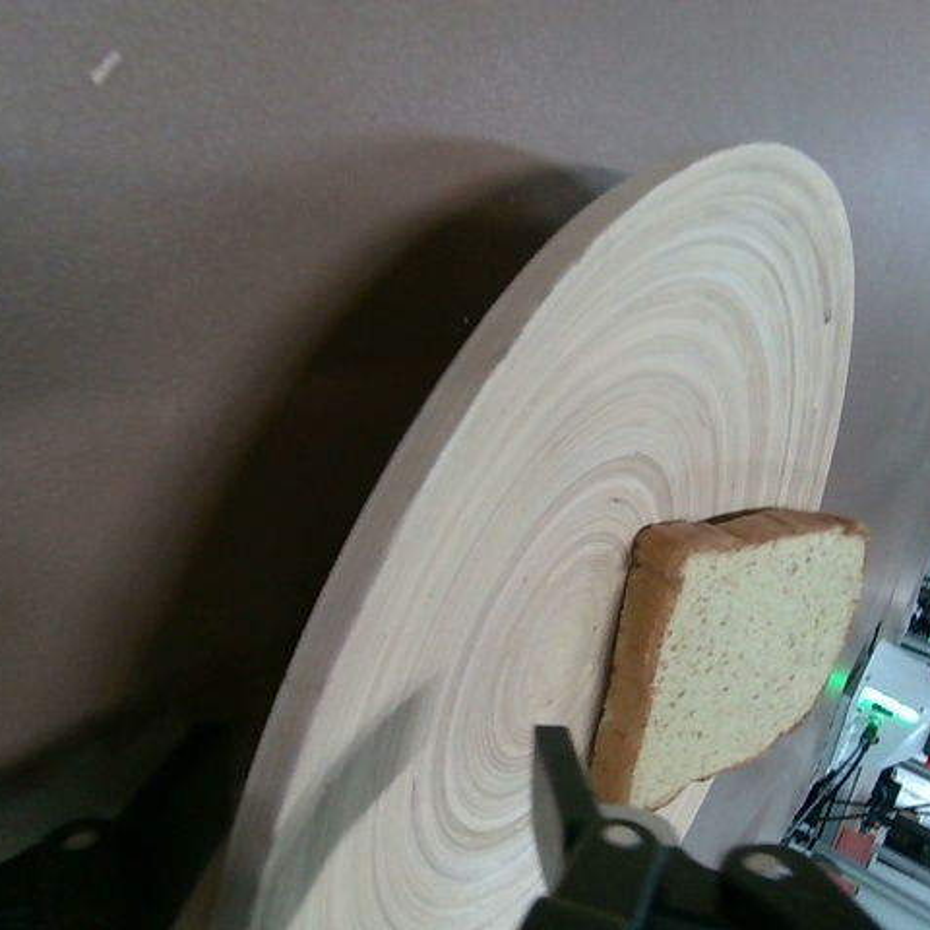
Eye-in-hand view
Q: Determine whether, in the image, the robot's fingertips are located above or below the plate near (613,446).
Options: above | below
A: below
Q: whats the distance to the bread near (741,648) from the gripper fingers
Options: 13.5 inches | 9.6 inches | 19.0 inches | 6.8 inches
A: 6.8 inches
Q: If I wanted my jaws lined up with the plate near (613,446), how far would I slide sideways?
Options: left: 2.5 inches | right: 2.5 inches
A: right: 2.5 inches
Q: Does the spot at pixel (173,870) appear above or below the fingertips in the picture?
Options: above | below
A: below
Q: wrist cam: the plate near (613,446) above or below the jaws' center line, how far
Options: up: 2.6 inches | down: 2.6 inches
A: up: 2.6 inches
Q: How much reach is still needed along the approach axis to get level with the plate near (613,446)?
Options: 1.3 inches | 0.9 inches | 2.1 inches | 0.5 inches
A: 2.1 inches
